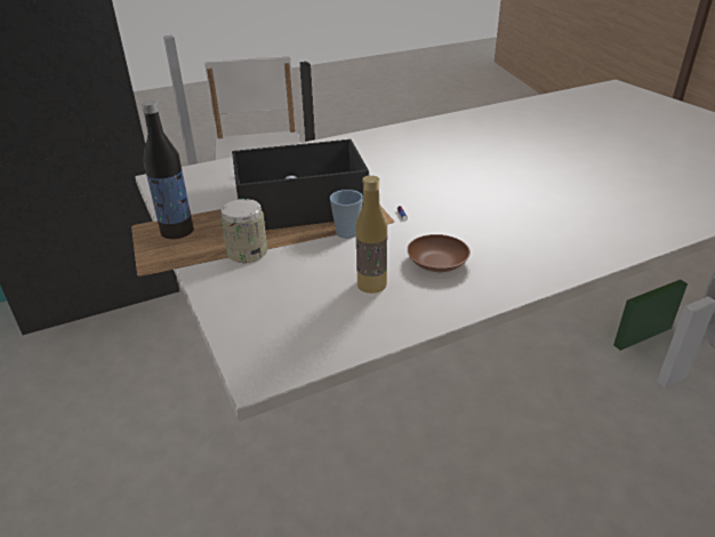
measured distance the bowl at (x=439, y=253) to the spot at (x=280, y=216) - 0.4m
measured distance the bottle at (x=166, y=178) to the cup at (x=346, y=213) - 0.4m
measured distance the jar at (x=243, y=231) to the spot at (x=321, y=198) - 0.2m
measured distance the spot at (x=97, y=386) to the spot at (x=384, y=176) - 1.4m
